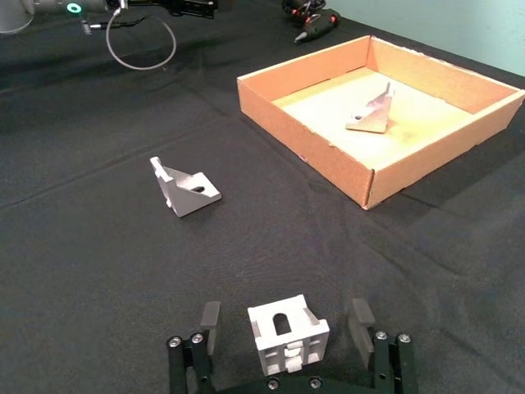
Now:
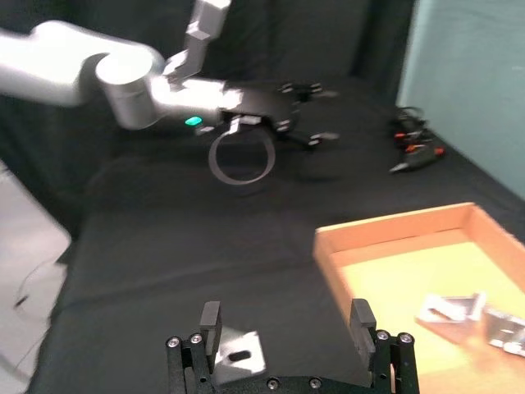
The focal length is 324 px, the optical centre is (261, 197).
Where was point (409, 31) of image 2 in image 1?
out of view
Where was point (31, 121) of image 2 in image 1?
out of view
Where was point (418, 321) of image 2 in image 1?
[348, 126]
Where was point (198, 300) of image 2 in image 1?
[137, 171]
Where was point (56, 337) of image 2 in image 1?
out of view
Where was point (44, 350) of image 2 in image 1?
out of view
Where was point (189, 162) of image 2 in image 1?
[87, 77]
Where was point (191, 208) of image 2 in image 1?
[103, 109]
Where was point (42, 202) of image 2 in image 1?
out of view
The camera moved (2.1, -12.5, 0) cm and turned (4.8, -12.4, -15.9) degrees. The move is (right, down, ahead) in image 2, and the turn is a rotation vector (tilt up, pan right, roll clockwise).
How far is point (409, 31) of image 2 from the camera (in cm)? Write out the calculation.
Match in image 1: out of view, so can't triangulate
Estimated depth ≈ 91.8 cm
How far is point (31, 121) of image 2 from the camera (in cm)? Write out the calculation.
Match in image 1: out of view, so can't triangulate
Estimated depth ≈ 85.4 cm
